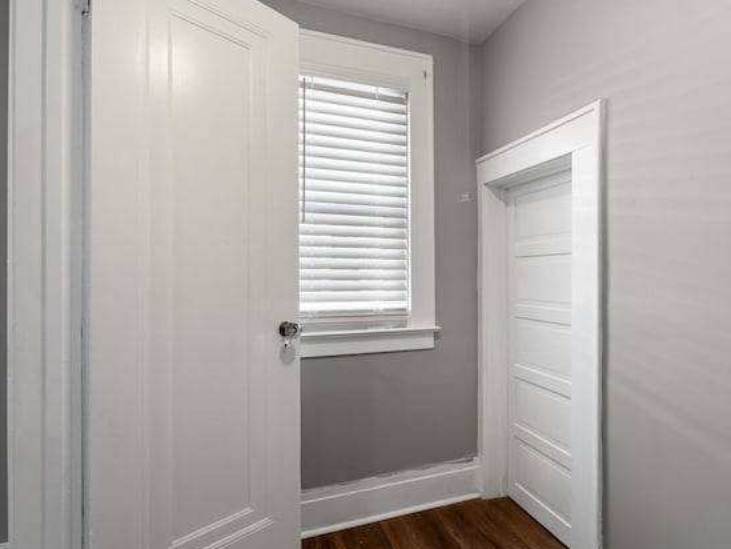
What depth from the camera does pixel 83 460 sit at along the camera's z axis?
2.93 ft

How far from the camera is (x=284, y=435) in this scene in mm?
1276

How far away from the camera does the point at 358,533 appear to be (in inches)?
69.9

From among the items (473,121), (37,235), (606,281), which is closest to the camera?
(37,235)

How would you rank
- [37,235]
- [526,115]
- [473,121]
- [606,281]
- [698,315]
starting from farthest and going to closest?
[473,121] > [526,115] > [606,281] > [698,315] > [37,235]

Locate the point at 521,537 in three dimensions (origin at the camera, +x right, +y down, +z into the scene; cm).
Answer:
(68, 114, 170)

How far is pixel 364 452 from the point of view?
188cm

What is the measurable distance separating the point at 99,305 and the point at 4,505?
1.52ft

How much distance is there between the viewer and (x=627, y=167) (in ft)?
4.18

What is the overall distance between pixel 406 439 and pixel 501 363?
24.5 inches

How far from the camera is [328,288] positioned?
1868 millimetres

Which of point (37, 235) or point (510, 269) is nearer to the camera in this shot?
point (37, 235)

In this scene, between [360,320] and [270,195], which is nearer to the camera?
[270,195]

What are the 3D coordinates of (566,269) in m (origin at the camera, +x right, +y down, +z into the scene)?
(0.86, -0.02, 1.66)

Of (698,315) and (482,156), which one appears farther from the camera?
(482,156)

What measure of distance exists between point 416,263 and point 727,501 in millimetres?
1347

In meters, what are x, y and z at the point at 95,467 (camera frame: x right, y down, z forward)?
(-0.59, 0.42, 0.90)

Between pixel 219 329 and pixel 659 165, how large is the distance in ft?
4.57

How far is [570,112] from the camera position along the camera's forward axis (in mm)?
1500

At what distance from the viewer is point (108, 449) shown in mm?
917

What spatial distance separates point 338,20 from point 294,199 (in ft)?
3.60

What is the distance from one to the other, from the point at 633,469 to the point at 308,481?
1.28 metres

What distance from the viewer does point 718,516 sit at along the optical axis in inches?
40.7
